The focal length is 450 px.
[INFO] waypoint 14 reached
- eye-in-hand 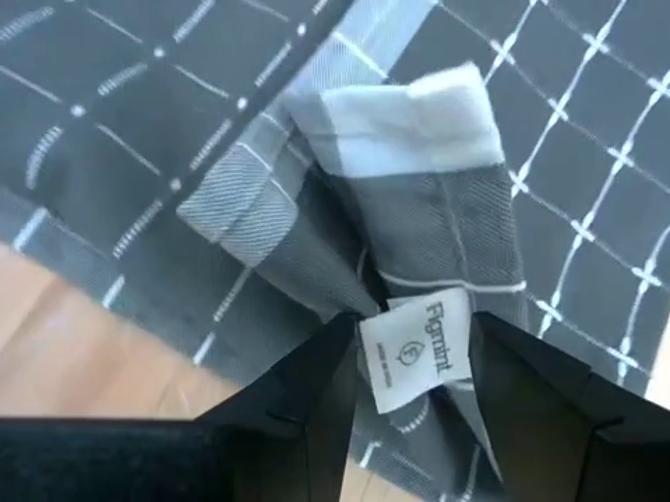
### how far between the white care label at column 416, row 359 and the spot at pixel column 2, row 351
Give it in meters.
0.117 m

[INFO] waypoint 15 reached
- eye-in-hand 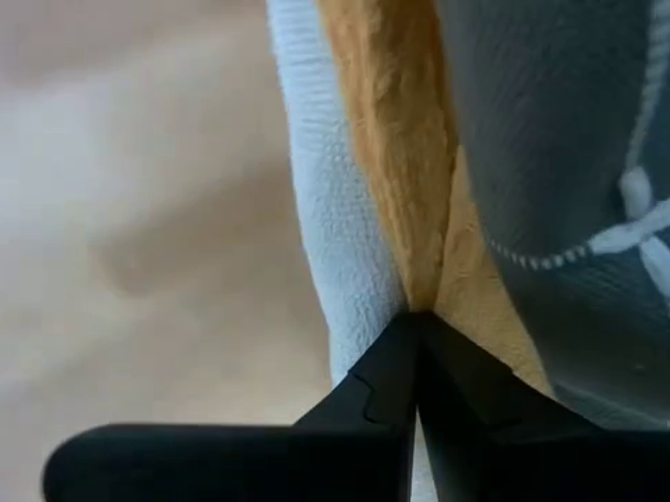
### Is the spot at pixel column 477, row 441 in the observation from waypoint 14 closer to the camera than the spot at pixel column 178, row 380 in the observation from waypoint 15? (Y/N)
N

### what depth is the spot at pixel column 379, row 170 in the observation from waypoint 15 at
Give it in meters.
0.097 m

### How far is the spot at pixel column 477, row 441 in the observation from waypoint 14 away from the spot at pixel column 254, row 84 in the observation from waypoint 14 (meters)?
0.138 m

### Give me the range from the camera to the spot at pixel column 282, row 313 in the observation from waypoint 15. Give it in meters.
0.105 m

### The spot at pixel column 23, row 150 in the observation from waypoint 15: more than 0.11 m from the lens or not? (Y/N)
N

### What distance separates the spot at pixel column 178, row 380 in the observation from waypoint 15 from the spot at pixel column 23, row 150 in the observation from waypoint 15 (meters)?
0.055 m

